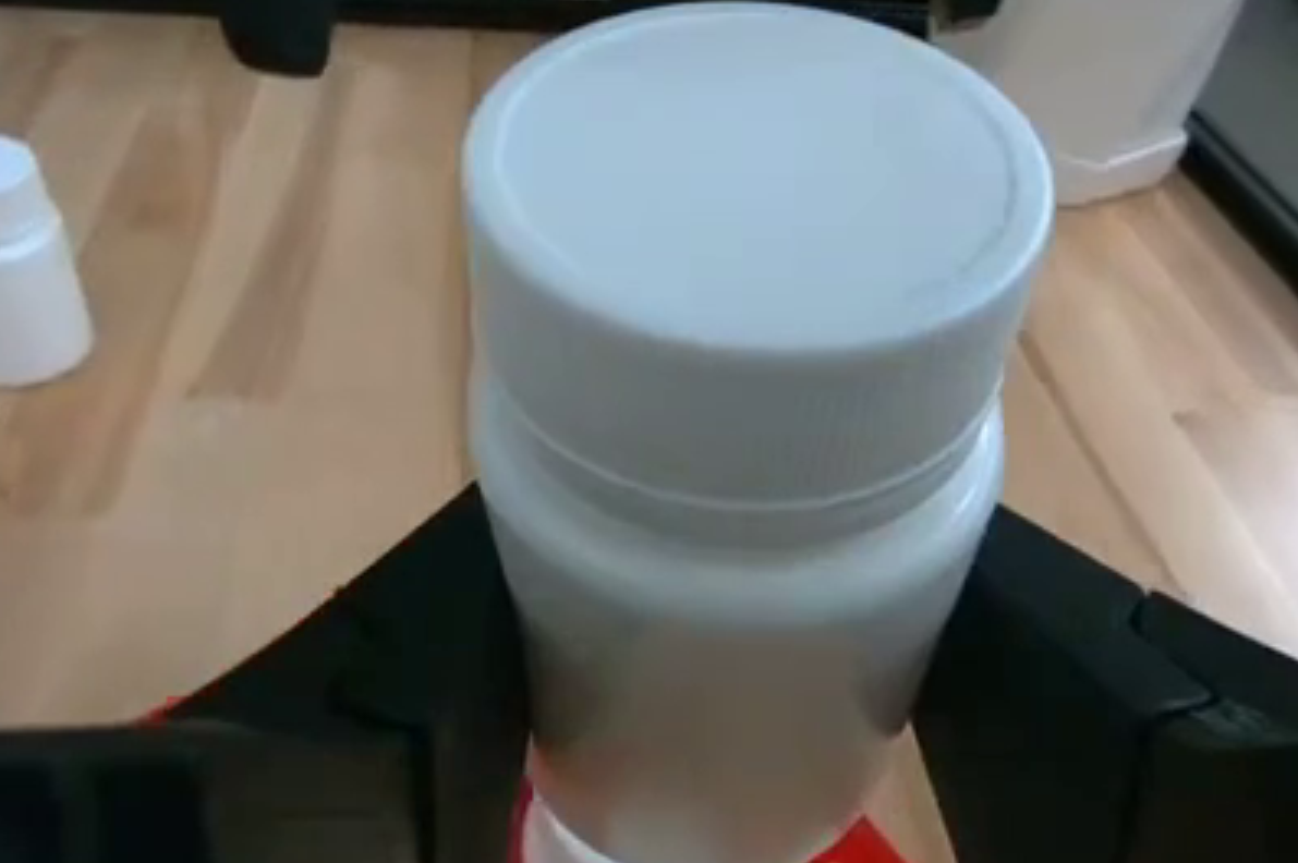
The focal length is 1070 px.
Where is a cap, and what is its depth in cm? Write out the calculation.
Location: (753, 246)
Edge pixels: (472, 259), (1038, 259)
Size in the image = 1038 − 472 = 566 px
Real size ≈ 3.1 cm
Distance = focal length × real size ÷ size in the image = 1070 × 3.1 ÷ 566 = 5.9 cm
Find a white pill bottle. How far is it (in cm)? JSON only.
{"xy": [756, 377], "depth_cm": 5.3}
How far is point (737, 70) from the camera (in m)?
0.07
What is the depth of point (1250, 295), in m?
0.45
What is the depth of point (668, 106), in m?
0.07
